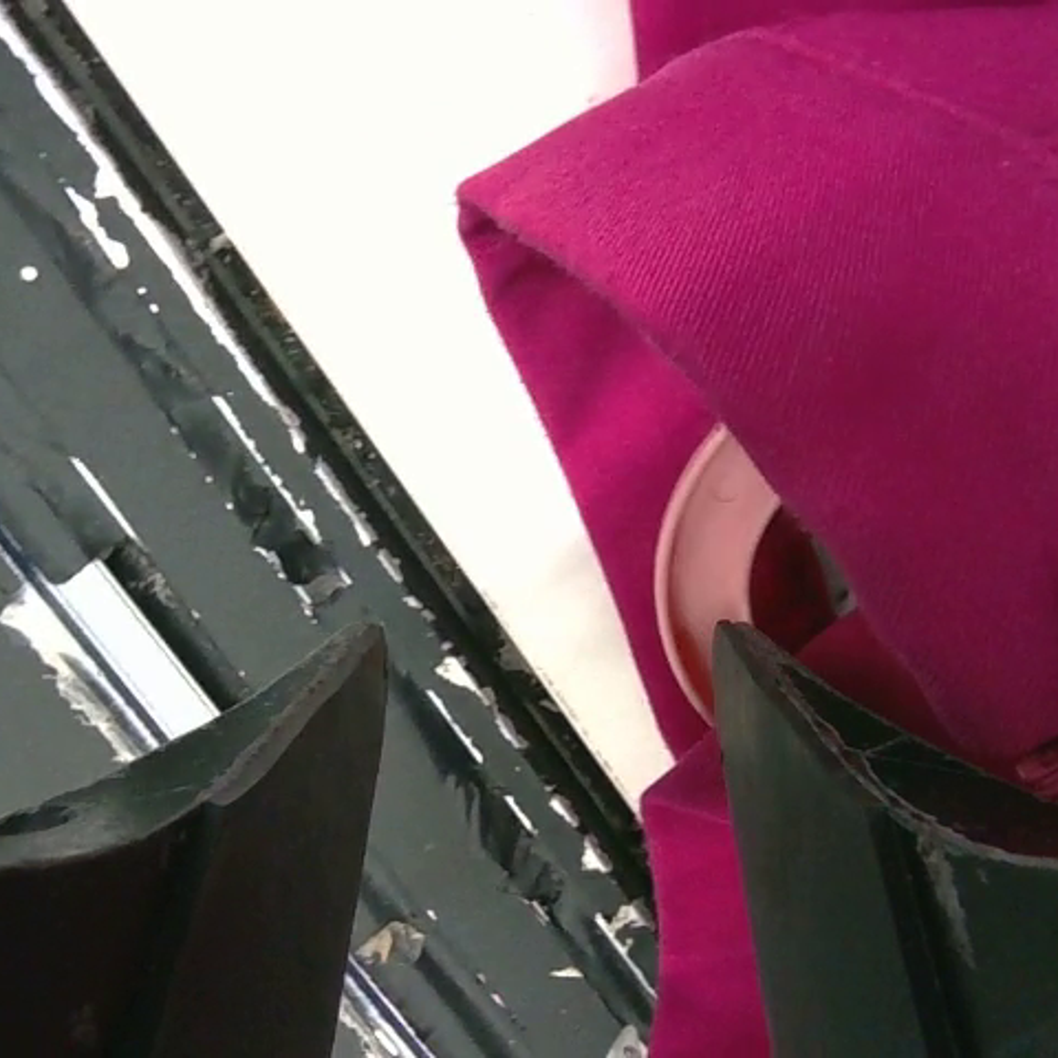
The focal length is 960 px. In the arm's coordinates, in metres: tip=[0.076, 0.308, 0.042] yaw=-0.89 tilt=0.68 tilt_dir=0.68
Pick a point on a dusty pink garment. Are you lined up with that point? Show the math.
Dusty pink garment: pixel (1052, 258)
Where the gripper would land if lowered vertically: (549, 580)
Gap right in the image ~ 0.059 m
Gap up in the image ~ 0.055 m
Image right, in the arm's axes = (cos(yaw), sin(yaw)) = (cos(-0.89), sin(-0.89)) = (0.629, -0.777)
Image up, in the arm's axes = (-sin(yaw), cos(yaw)) = (0.777, 0.629)
Move = gap right * image right + gap up * image up = 0.059 * (0.629, -0.777) + 0.055 * (0.777, 0.629) = (0.080, -0.011) m
Target = tip + move = (0.076, 0.308) + (0.080, -0.011) = (0.156, 0.297) m
Length of the move = sqrt(0.080**2 + (-0.011)**2) = 0.081 m
Lined up (within 0.02 m)? 0.081 >= 0.02, so no
